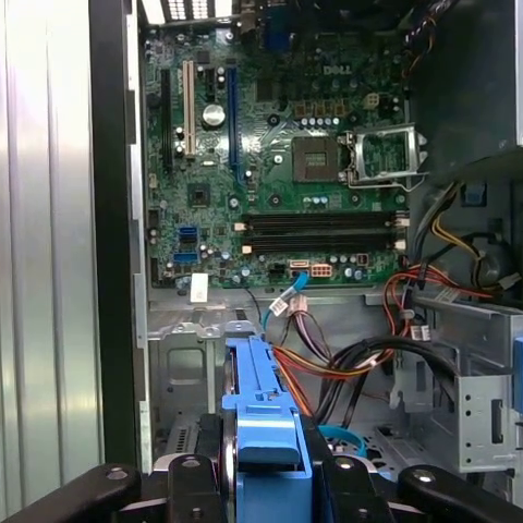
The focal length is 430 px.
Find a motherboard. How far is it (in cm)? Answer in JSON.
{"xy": [255, 202], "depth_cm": 40.4}
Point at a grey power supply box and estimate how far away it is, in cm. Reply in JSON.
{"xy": [493, 97], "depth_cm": 28.7}
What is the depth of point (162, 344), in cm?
42.1
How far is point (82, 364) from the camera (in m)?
0.427
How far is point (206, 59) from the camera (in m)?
0.398
